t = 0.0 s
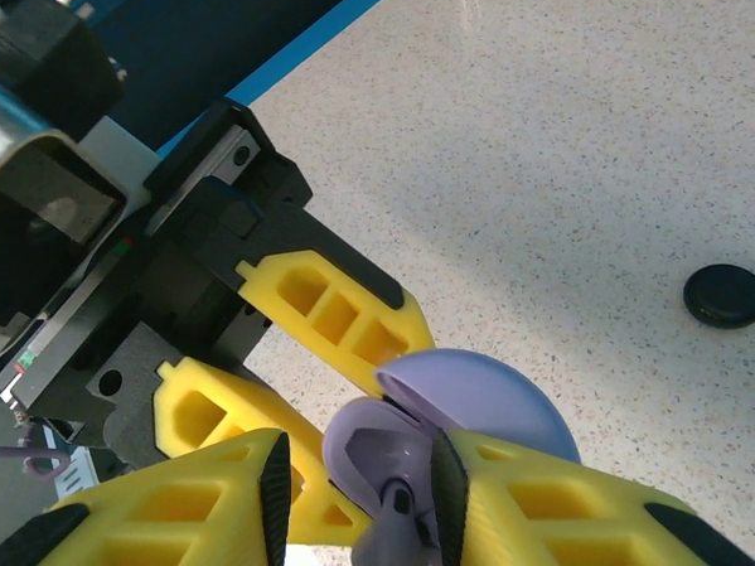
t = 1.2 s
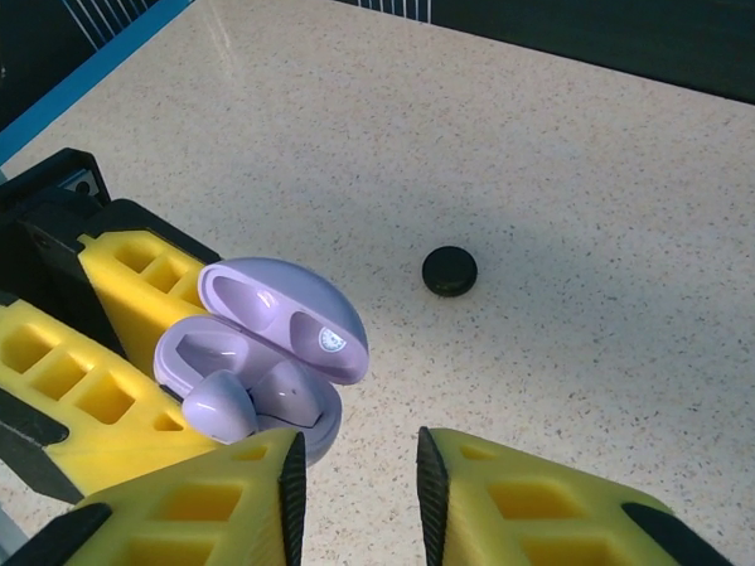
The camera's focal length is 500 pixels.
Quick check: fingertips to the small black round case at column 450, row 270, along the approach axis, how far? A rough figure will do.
13 inches
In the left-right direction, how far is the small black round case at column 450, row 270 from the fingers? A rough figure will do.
Right: 3 inches
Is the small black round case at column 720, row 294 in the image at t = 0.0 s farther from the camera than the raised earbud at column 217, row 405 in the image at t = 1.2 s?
Yes
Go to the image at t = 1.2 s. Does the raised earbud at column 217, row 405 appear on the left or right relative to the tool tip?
Left
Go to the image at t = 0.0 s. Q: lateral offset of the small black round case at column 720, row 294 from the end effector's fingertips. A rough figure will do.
Right: 10 inches
